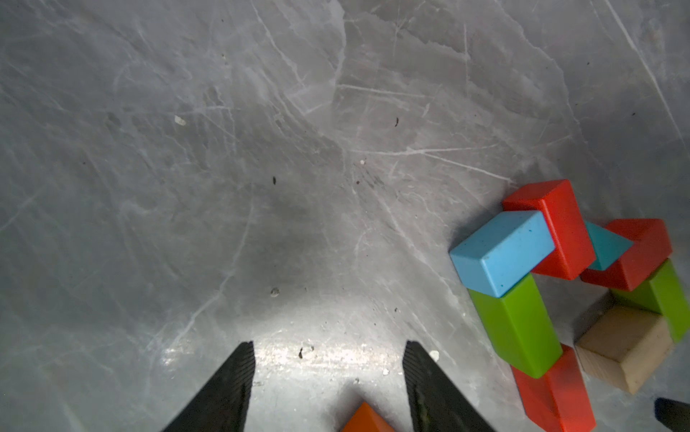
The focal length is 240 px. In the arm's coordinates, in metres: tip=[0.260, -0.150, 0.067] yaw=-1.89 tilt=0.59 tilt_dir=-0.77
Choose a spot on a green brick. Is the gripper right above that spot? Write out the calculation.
Green brick: at (516, 321)
Where the gripper would land: (312, 308)
Offset right in the image ≈ 0.126 m
Offset up in the image ≈ -0.010 m
Image right, in the arm's axes = (cos(yaw), sin(yaw)) = (cos(-1.89), sin(-1.89)) = (-0.314, -0.949)
Image up, in the arm's axes = (-sin(yaw), cos(yaw)) = (0.949, -0.314)
Move = offset right · image right + offset up · image up = 0.126 · (-0.314, -0.949) + (-0.010) · (0.949, -0.314) = (-0.049, -0.116) m
New position = tip + move = (0.260, -0.150) + (-0.049, -0.116) = (0.211, -0.266) m
Length of the move = √((-0.049)² + (-0.116)²) = 0.126 m
Lined up (within 0.02 m)? 0.126 ≥ 0.02, so no
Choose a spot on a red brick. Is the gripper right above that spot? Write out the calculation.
Red brick: at (550, 197)
Where the gripper would land: (312, 308)
Offset right in the image ≈ 0.154 m
Offset up in the image ≈ 0.065 m
Image right, in the arm's axes = (cos(yaw), sin(yaw)) = (cos(-1.89), sin(-1.89)) = (-0.314, -0.949)
Image up, in the arm's axes = (-sin(yaw), cos(yaw)) = (0.949, -0.314)
Move = offset right · image right + offset up · image up = 0.154 · (-0.314, -0.949) + 0.065 · (0.949, -0.314) = (0.013, -0.167) m
New position = tip + move = (0.260, -0.150) + (0.013, -0.167) = (0.273, -0.317) m
Length of the move = √(0.013² + (-0.167)²) = 0.168 m
Lined up (within 0.02 m)? 0.168 ≥ 0.02, so no
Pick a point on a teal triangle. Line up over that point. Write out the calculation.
Teal triangle: at (612, 245)
Where the gripper would land: (312, 308)
Offset right in the image ≈ 0.215 m
Offset up in the image ≈ 0.034 m
Image right, in the arm's axes = (cos(yaw), sin(yaw)) = (cos(-1.89), sin(-1.89)) = (-0.314, -0.949)
Image up, in the arm's axes = (-sin(yaw), cos(yaw)) = (0.949, -0.314)
Move = offset right · image right + offset up · image up = 0.215 · (-0.314, -0.949) + 0.034 · (0.949, -0.314) = (-0.035, -0.215) m
New position = tip + move = (0.260, -0.150) + (-0.035, -0.215) = (0.225, -0.365) m
Length of the move = √((-0.035)² + (-0.215)²) = 0.218 m
Lined up before the move (within 0.02 m)? 0.218 ≥ 0.02, so no
